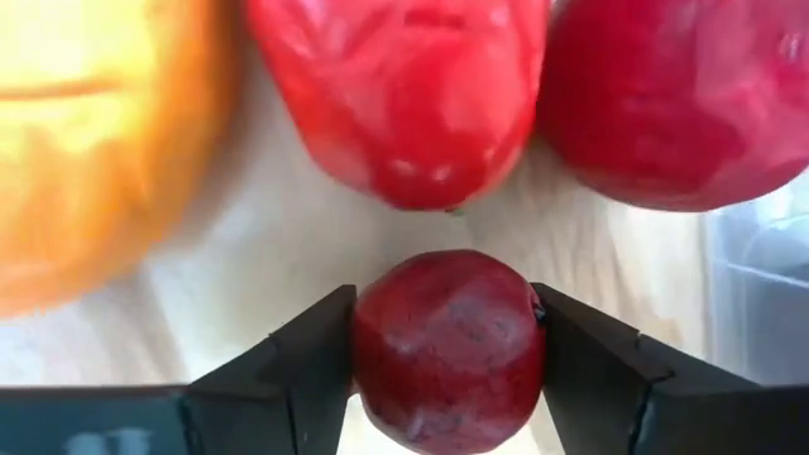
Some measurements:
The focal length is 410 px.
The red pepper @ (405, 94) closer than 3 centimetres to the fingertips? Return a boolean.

false

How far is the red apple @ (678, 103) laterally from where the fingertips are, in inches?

right: 1.7

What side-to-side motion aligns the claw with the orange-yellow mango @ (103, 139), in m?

left: 0.060

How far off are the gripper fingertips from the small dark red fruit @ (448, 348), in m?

0.026

